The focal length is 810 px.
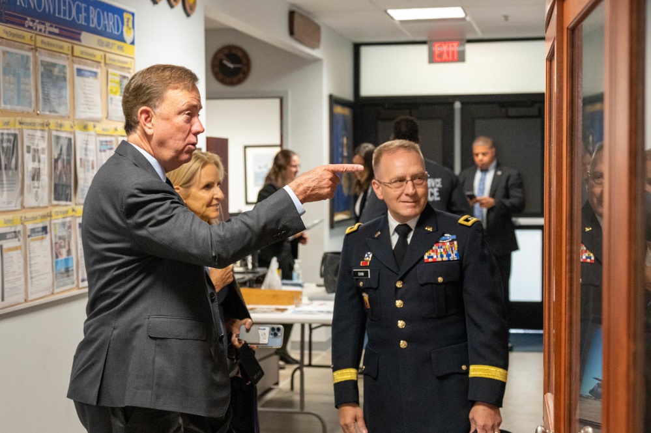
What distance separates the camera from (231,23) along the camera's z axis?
575 centimetres

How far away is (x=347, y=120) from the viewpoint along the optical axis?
8.75 meters

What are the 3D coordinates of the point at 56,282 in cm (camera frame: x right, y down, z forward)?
(-115, 28, 348)

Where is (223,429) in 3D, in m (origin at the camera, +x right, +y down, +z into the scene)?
(-0.28, 0.57, 2.19)

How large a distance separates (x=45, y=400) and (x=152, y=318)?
1853 millimetres

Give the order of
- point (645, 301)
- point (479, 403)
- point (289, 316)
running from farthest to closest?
point (289, 316) → point (479, 403) → point (645, 301)

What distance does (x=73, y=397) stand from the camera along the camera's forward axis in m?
1.91

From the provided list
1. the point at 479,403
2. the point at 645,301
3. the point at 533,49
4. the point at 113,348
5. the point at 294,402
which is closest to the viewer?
the point at 645,301

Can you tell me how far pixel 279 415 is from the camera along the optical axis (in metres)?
5.38

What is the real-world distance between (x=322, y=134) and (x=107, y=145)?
4096 mm

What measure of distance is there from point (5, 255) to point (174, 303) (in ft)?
4.96

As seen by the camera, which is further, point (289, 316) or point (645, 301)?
point (289, 316)

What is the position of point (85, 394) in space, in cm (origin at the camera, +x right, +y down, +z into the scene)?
(-55, 41, 187)

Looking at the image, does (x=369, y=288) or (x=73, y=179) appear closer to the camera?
(x=369, y=288)

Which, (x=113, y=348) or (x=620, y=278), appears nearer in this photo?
(x=620, y=278)

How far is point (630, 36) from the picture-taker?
91cm

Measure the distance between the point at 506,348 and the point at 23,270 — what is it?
1948 mm

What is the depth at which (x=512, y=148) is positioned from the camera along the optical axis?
859 cm

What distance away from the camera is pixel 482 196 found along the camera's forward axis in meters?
6.97

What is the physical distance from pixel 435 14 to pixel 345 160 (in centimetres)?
208

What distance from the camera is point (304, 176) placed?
1.80 metres

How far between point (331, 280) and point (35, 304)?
2069 millimetres

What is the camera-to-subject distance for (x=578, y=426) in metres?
1.30
